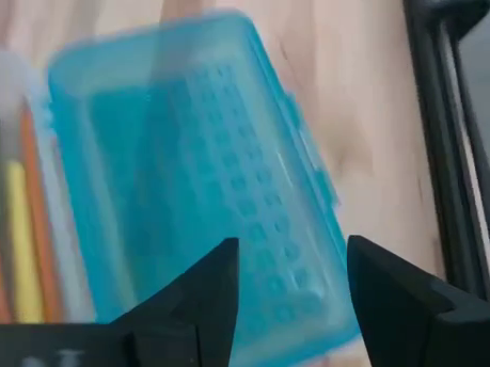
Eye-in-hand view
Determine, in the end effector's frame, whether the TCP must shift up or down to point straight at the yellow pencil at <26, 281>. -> down
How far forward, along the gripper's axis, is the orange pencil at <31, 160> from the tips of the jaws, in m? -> 0.112 m
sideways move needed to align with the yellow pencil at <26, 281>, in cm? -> left by 13.4 cm
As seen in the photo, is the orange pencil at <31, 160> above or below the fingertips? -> above
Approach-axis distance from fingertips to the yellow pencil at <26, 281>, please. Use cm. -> 5.7 cm
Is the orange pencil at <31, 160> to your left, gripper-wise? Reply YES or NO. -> YES
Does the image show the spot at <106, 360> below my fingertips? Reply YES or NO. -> YES
